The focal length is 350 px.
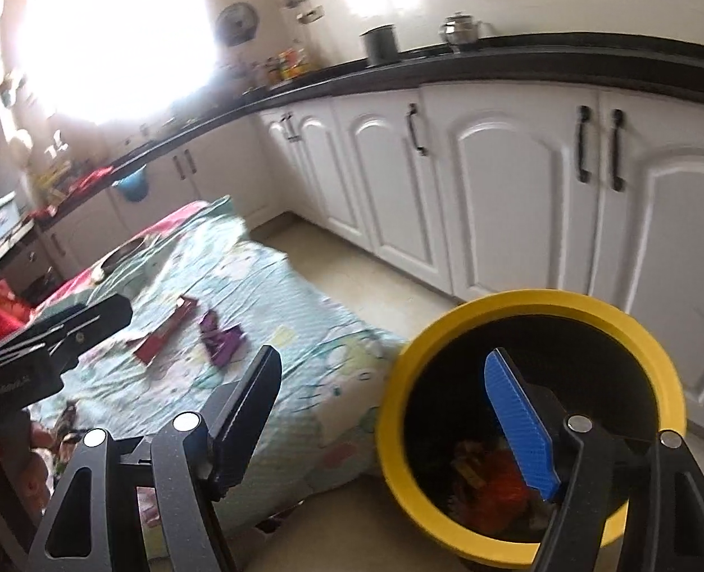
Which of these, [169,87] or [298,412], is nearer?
[298,412]

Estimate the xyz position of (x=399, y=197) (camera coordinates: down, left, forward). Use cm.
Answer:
(-24.7, -13.2, 93.7)

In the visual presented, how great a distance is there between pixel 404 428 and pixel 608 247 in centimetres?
47.4

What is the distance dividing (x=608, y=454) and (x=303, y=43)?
7.369 ft

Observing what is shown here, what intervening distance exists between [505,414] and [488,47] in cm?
124.7

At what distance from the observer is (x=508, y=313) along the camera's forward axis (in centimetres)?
33.7

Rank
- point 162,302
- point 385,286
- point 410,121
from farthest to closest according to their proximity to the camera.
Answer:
point 385,286 > point 410,121 > point 162,302

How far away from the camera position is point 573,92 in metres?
0.375

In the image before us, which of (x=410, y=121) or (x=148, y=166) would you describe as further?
(x=148, y=166)

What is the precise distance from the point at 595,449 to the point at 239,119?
1839 mm

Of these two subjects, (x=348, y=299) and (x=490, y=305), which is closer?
(x=490, y=305)

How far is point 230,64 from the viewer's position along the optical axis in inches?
70.11

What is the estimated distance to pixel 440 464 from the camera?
0.387 meters

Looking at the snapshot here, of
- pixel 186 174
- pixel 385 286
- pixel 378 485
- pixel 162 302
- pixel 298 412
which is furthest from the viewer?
pixel 186 174

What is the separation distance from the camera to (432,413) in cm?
35.3

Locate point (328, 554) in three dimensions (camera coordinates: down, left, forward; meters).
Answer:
(0.210, 0.024, 0.209)

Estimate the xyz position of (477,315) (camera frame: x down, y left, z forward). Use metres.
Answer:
(0.031, -0.129, 0.338)

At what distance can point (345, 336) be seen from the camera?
30.8 cm

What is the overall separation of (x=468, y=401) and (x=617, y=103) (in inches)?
18.14

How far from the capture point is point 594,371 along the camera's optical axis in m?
0.296

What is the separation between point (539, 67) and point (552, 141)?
129 mm

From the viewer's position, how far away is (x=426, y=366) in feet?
1.057

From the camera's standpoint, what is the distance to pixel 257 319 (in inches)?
14.04
